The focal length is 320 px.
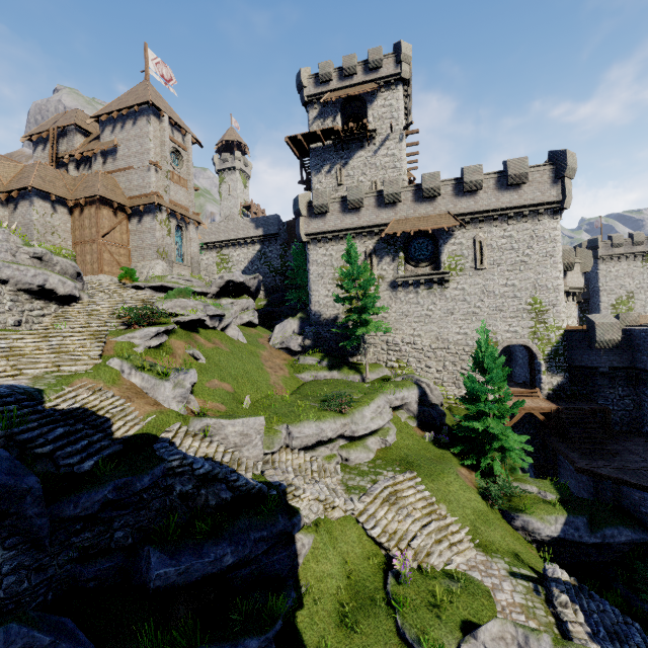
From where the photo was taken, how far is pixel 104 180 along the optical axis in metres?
28.8

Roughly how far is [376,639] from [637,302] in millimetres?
61595

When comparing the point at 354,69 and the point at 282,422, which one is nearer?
the point at 282,422

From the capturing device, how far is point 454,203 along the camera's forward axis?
2525 centimetres

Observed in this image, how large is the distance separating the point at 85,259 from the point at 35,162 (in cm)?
893

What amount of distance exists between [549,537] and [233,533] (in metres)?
13.7

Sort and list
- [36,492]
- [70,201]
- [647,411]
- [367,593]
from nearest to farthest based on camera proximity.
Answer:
[36,492] < [367,593] < [647,411] < [70,201]

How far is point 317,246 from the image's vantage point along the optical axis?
28.7m

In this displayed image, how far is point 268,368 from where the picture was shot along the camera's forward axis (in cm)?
2386

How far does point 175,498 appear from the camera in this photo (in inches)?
371

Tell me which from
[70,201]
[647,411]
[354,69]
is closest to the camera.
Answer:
[647,411]

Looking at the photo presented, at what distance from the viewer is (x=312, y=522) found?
12086mm

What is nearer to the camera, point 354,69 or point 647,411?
point 647,411

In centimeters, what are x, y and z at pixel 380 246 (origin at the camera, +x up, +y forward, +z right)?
(650, 2720, 472)

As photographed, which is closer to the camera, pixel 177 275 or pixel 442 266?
pixel 442 266

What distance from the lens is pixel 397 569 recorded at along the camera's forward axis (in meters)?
11.4

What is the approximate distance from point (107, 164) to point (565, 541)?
141 ft

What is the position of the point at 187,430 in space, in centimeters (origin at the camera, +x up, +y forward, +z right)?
(-436, 1321, -555)

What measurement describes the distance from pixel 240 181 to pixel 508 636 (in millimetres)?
78207

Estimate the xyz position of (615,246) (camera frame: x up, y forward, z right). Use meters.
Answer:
(11.68, 48.88, 43.91)

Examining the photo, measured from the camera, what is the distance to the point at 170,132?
3161 centimetres

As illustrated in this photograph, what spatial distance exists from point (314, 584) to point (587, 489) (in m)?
16.2

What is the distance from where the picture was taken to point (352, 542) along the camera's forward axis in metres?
12.2
